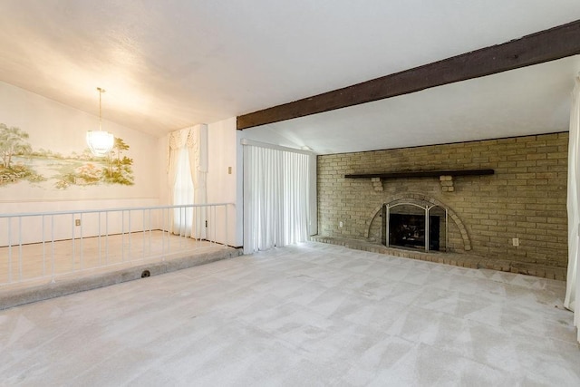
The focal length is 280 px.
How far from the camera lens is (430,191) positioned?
4.94m

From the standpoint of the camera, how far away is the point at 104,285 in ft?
11.1

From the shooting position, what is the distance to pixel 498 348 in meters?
2.09

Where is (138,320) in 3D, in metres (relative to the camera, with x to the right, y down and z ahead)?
(-1.38, 1.16, 2.51)

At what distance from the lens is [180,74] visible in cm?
356

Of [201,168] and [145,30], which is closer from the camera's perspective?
[145,30]

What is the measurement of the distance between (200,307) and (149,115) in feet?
13.4

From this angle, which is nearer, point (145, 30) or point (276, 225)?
point (145, 30)

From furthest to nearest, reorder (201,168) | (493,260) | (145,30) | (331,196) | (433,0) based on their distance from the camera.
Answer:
1. (331,196)
2. (201,168)
3. (493,260)
4. (145,30)
5. (433,0)

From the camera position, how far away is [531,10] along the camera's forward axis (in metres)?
2.01

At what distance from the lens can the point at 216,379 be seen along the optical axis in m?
1.74

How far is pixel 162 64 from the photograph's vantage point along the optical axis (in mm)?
3344

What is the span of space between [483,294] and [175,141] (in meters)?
6.00

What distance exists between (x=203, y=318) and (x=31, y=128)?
526 cm

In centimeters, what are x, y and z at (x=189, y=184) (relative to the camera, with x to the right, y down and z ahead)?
(-215, -19, 591)

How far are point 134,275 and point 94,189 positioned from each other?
3190 mm

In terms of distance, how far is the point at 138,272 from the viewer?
369 cm

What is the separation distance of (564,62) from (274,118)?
10.8 feet

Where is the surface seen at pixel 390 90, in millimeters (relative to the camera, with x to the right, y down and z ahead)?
(1106, -1141, 3043)

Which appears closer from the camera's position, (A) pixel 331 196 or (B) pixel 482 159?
(B) pixel 482 159

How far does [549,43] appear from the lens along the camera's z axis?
2162 mm

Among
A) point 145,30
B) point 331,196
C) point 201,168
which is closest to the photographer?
point 145,30

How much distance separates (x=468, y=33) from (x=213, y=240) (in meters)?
4.70
